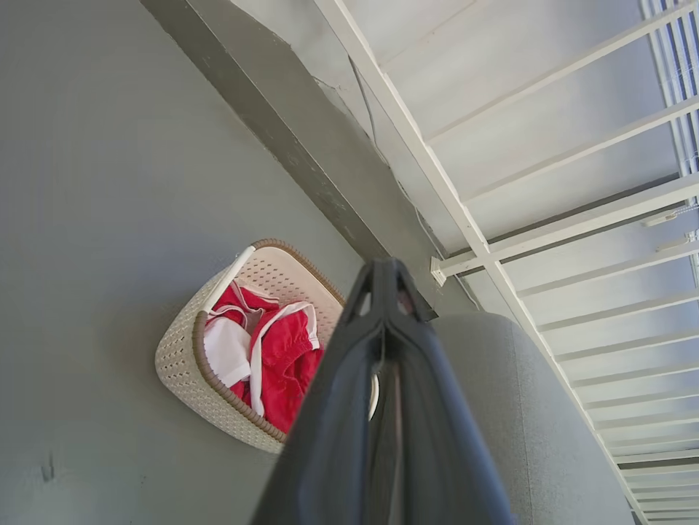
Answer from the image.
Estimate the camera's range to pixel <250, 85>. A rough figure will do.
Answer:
69 centimetres from the camera.
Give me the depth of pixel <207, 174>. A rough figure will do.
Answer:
Around 63 centimetres.
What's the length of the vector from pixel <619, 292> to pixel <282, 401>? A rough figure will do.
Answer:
My estimate is 106 centimetres.
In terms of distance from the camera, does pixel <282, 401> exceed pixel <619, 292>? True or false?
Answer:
False.
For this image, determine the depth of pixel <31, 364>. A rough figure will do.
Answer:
Roughly 37 centimetres from the viewpoint.
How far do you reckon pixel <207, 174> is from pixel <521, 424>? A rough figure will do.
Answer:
roughly 68 centimetres
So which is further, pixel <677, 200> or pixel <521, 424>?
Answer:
Looks like pixel <677, 200>.
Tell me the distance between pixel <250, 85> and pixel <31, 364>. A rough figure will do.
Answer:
It comes to 57 centimetres.
